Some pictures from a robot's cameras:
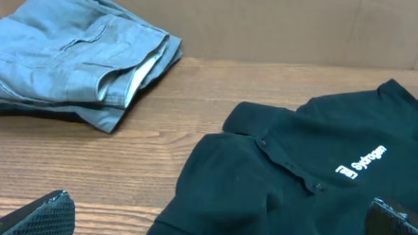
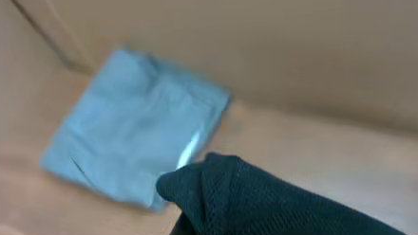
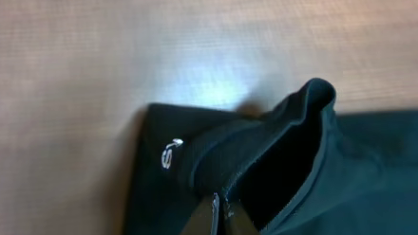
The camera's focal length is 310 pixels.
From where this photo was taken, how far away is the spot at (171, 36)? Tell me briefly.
It's about 252 millimeters away.

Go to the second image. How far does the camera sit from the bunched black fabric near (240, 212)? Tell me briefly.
Depth: 76 millimeters.

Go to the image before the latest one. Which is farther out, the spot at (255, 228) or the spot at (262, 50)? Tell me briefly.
The spot at (262, 50) is farther.

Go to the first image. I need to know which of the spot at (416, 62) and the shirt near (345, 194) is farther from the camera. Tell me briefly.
The spot at (416, 62) is deeper.

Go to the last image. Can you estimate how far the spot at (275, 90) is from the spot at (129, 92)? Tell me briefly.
My estimate is 123 millimeters.

